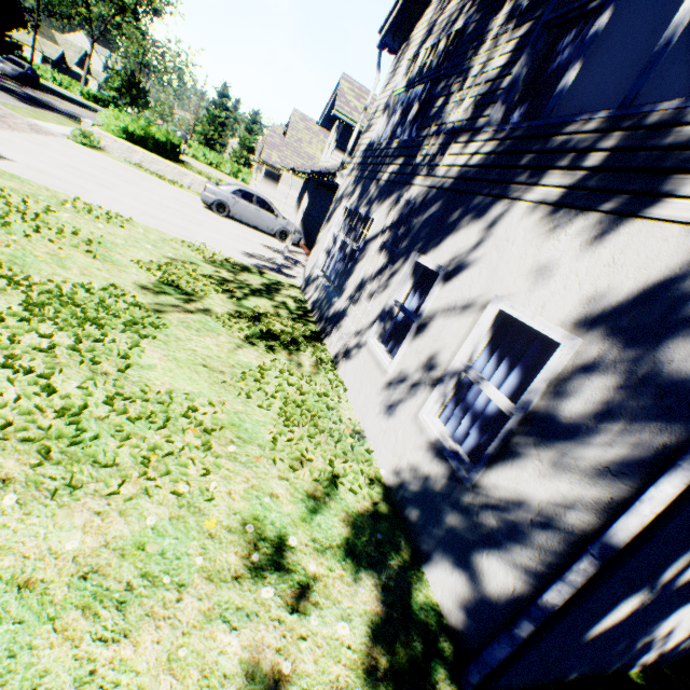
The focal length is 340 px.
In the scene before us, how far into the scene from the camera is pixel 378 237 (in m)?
6.55

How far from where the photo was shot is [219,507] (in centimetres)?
299

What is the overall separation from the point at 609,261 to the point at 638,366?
2.85ft

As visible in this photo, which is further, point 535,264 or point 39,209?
point 39,209

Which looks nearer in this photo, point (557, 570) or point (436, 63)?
point (557, 570)

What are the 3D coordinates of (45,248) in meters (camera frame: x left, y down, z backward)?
(4.95, -1.60, -5.70)

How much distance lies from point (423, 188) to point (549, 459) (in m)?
4.58

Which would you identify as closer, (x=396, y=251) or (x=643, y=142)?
(x=643, y=142)

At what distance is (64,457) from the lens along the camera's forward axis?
109 inches

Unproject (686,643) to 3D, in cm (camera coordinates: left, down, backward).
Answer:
(-341, 298, -345)

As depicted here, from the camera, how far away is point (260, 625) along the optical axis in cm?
235

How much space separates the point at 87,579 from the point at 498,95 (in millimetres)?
6438

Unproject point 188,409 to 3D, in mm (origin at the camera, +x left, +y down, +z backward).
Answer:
(1718, 702, -3777)

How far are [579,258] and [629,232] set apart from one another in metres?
0.36

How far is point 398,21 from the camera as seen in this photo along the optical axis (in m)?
8.60

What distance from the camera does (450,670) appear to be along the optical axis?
2650mm

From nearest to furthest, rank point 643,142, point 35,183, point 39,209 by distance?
point 643,142
point 39,209
point 35,183

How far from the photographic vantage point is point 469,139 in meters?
4.85

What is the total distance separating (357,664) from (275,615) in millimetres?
659

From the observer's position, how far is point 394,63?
901cm

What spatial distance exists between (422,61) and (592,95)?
159 inches

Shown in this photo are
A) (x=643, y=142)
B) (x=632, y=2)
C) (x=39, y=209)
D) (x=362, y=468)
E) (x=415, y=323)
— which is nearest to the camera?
(x=643, y=142)

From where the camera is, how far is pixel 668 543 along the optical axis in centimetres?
208
